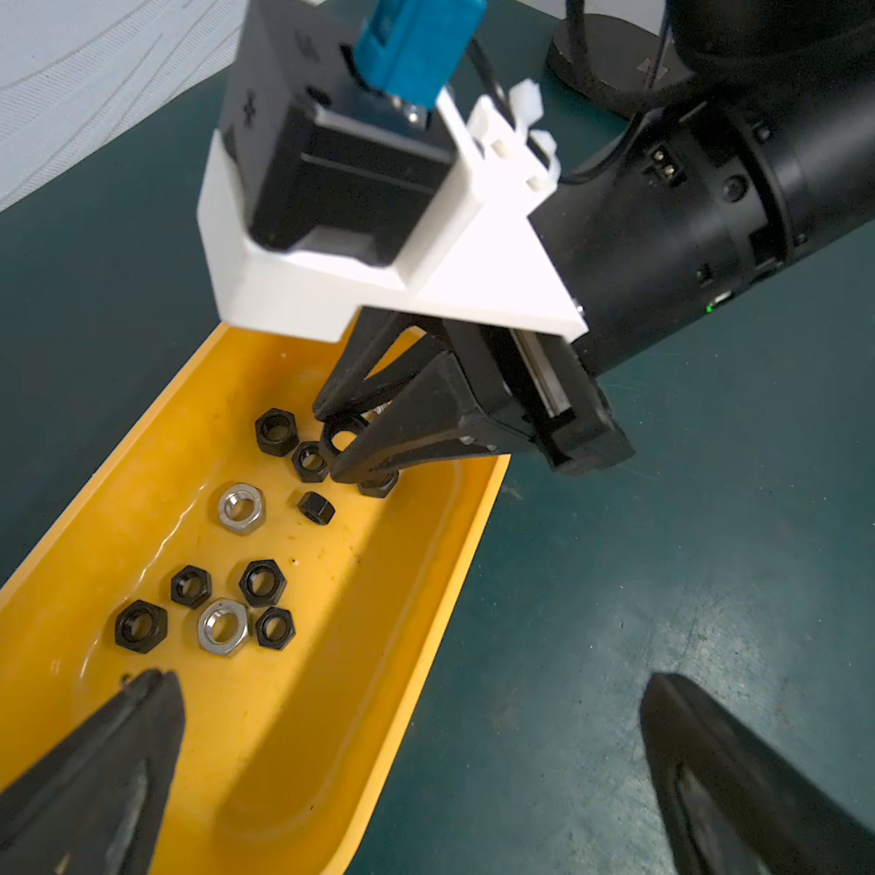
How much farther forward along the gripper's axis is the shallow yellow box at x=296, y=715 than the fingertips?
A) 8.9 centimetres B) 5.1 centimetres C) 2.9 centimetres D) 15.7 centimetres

A

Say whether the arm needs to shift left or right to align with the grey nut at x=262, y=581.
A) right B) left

B

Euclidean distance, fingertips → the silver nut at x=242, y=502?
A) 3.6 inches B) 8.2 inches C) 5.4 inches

B

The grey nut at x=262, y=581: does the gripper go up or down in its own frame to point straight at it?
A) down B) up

A

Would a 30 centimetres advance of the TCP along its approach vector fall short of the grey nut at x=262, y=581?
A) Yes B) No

B

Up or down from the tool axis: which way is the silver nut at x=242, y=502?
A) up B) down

B

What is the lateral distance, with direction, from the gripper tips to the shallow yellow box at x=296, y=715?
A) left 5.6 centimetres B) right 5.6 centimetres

A

